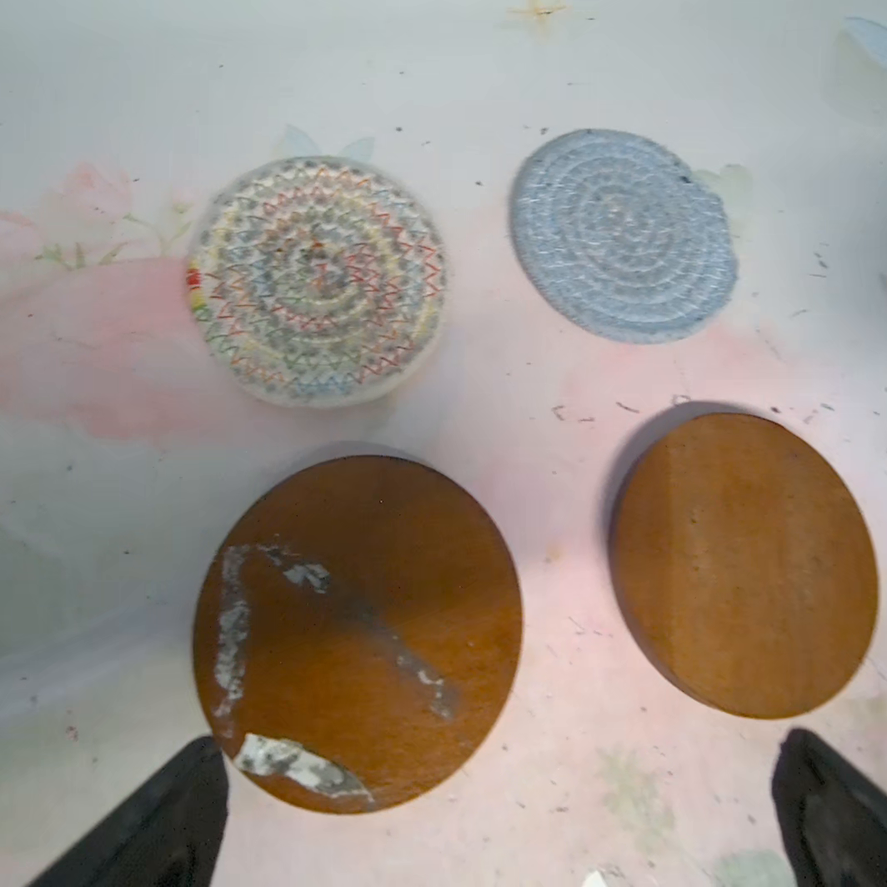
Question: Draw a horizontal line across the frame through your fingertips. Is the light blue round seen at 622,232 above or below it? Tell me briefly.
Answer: The light blue round seen at 622,232 appears above the fingertips in the frame.

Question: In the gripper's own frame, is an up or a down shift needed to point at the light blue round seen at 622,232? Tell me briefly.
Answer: You'd move up.

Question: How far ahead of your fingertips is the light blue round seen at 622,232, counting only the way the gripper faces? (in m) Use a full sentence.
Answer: Projected onto the approach axis, the distance from the fingertips to the light blue round seen at 622,232 comes to 0.209m.

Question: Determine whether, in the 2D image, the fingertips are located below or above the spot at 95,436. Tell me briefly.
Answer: The fingertips appear below the spot at 95,436 in the 2D image.

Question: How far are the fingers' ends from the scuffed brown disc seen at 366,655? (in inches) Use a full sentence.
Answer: The scuffed brown disc seen at 366,655 is located 4.2in from the end effector's fingertips.

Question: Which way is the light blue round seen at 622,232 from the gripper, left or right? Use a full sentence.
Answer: In the photo, the light blue round seen at 622,232 is found to the right of the gripper.

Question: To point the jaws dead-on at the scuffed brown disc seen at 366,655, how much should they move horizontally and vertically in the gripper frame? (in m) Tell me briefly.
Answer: Move 0.043m to the left and 0.060m down.

